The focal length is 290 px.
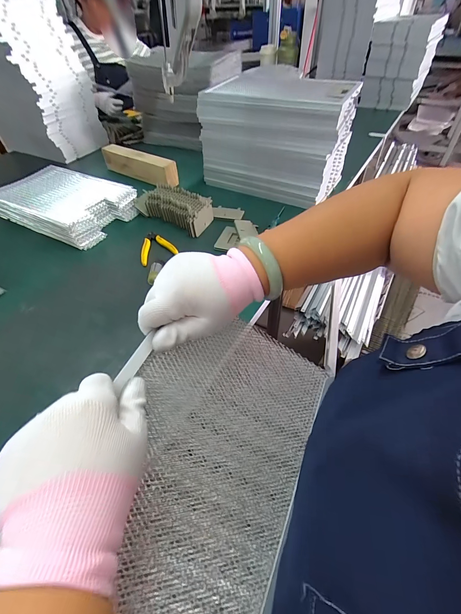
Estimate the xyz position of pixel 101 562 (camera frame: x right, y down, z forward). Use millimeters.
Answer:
(-66, 131, 148)

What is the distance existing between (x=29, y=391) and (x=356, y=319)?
0.611 meters

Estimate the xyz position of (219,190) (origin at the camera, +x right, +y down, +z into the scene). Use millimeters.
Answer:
(-32, -330, 819)

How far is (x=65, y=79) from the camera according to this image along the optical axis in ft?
2.925

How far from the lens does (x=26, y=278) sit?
59.3 cm

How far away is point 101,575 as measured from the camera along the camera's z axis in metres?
0.146

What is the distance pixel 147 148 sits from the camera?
3.602 ft

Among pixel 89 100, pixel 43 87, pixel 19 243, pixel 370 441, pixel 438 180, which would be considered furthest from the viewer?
pixel 89 100

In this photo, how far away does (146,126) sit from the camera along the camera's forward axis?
109.3cm

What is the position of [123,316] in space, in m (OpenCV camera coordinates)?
(-0.190, 0.017, 0.513)

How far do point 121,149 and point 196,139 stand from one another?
0.257 meters

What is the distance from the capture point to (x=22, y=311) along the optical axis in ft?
1.728

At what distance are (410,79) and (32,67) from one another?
1306 mm

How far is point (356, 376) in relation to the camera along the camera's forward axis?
0.859ft

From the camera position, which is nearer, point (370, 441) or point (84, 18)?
point (370, 441)

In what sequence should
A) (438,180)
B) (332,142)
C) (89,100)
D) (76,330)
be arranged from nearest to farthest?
(438,180), (76,330), (332,142), (89,100)

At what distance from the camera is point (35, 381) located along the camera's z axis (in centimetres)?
42.3

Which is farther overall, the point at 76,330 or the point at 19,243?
the point at 19,243

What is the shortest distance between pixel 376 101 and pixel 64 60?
1.125 m

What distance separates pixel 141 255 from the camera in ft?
2.011

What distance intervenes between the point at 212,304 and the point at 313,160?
1.716ft

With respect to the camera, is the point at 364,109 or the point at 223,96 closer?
the point at 223,96

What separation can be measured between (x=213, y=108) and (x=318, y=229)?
55.1 cm
